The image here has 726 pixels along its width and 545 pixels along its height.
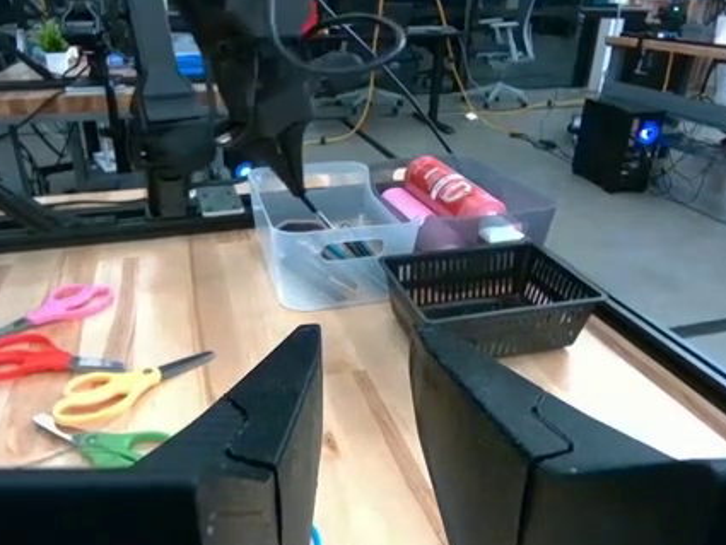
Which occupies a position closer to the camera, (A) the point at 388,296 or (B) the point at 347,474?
(B) the point at 347,474

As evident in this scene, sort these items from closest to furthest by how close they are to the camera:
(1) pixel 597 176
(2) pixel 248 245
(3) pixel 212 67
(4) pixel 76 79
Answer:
(3) pixel 212 67, (2) pixel 248 245, (4) pixel 76 79, (1) pixel 597 176

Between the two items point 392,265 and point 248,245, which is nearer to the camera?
point 392,265

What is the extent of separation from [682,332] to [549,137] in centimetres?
280.2

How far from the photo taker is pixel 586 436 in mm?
67

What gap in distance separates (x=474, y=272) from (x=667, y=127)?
11.860 feet

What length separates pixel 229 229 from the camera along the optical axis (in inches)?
26.40

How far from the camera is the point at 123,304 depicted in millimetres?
507

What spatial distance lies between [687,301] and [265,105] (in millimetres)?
2405

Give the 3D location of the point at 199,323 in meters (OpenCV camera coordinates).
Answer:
(-0.146, 0.045, 0.486)

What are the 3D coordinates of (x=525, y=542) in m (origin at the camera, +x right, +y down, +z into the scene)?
(0.019, 0.032, 0.068)

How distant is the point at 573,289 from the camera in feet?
1.586

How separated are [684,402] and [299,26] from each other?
38.4 centimetres

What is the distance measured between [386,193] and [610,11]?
4348mm

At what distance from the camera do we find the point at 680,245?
2.869m

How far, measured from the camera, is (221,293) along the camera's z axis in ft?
1.752

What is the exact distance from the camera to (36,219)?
0.598 meters

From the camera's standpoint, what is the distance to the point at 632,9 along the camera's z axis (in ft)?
12.456

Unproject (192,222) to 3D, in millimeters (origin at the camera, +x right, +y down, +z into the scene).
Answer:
(-204, -59, 650)

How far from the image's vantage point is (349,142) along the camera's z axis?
14.452 ft

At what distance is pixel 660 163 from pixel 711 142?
11.38 inches

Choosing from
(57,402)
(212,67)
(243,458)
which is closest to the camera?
(243,458)

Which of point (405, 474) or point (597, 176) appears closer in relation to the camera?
point (405, 474)
